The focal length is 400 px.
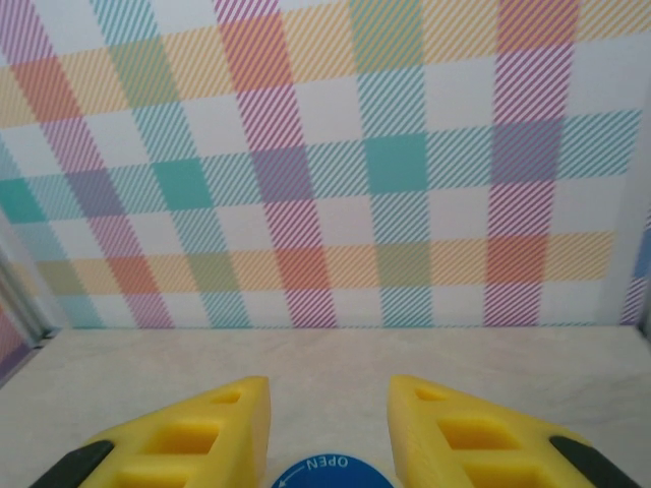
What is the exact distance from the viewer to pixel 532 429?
0.211ft

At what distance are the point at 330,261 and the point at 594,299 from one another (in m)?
0.435

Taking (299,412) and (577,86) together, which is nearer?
(577,86)

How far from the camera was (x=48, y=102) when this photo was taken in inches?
24.76

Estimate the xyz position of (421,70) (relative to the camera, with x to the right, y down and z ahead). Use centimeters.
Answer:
(13.1, -22.7, 51.6)

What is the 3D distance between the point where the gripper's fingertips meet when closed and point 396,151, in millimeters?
523

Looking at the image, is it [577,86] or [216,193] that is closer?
[577,86]

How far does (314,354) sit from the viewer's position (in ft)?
2.276

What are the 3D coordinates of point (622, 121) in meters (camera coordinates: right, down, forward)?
(0.386, -0.159, 0.508)

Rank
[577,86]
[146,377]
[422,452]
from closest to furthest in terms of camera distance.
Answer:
[422,452] → [577,86] → [146,377]

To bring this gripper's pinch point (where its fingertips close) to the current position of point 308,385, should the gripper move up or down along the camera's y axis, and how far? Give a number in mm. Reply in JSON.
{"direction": "down", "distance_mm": 189}

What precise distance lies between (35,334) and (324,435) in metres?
0.740

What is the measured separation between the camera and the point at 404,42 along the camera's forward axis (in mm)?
502

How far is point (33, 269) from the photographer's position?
828 mm

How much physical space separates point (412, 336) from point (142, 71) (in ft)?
1.962

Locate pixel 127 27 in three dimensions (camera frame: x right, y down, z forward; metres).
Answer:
(-0.269, -0.303, 0.551)

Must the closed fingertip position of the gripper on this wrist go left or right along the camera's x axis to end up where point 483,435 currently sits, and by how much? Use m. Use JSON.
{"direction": "right", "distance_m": 0.027}

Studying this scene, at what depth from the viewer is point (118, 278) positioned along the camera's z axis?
2.614 feet

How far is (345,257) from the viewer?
682 mm

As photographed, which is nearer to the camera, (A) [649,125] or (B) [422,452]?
(B) [422,452]

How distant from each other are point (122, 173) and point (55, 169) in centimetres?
13.0

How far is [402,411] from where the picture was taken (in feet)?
0.247

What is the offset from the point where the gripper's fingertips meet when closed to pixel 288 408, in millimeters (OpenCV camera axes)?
(-50, 212, 511)

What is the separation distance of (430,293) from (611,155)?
0.327 metres

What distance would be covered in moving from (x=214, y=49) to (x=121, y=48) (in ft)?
0.461

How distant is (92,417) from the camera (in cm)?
64.6

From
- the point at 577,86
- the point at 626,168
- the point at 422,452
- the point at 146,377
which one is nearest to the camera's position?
the point at 422,452
